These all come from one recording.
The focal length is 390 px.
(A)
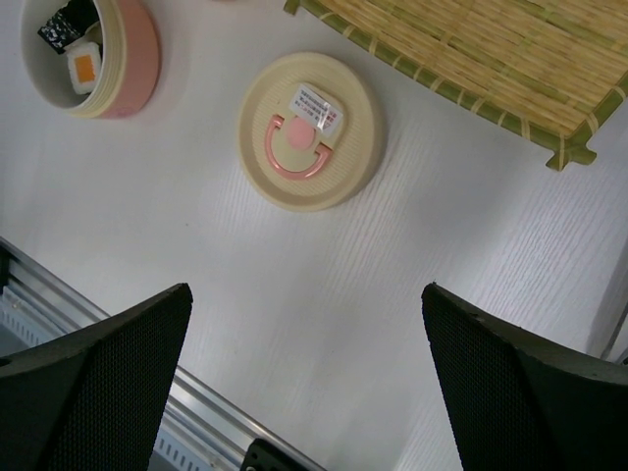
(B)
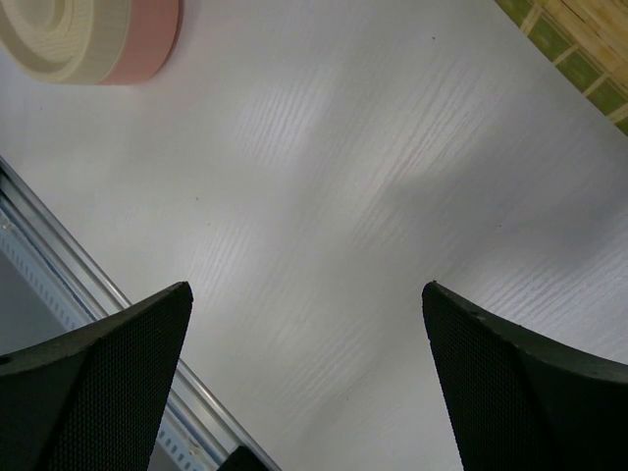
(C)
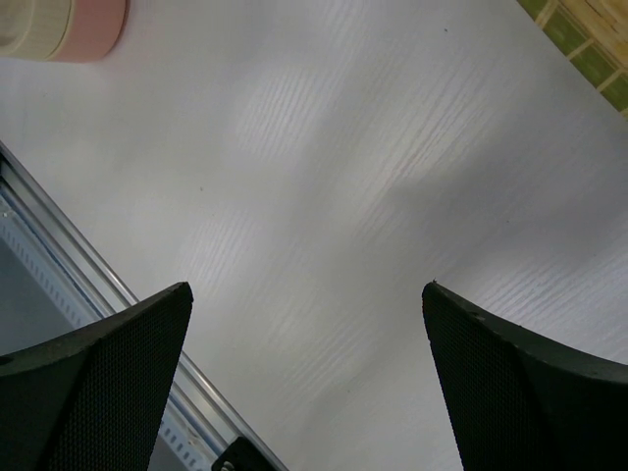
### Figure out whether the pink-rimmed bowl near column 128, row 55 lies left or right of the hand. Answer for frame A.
left

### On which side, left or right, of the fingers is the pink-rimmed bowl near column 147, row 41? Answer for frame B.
left

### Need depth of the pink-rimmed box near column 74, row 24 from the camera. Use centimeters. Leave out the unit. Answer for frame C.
24.9

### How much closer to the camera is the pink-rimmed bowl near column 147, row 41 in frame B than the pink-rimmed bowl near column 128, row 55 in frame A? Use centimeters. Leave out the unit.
6.9

